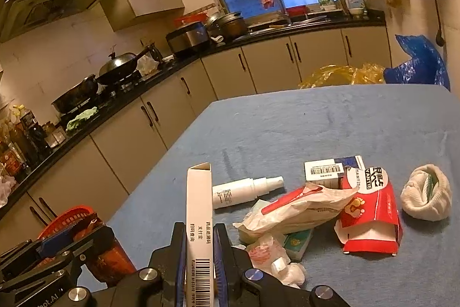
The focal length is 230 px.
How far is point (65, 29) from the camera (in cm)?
124.9
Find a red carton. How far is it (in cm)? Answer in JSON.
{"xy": [369, 214], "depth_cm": 17.1}
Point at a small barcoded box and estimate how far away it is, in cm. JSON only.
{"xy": [328, 169], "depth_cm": 23.7}
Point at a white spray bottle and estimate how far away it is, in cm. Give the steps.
Location: (245, 190)
Endpoints: (244, 178), (250, 201)
Apparent span = sqrt((250 - 244)**2 + (201 - 178)**2) = 24 px
Real span ~ 3.1 cm
Distance = focal length * real span / apparent span = 230 * 3.1 / 24 = 29.7 cm
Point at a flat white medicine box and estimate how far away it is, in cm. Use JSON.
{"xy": [199, 248], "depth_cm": 10.6}
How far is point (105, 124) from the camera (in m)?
1.038
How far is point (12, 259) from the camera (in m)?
0.143
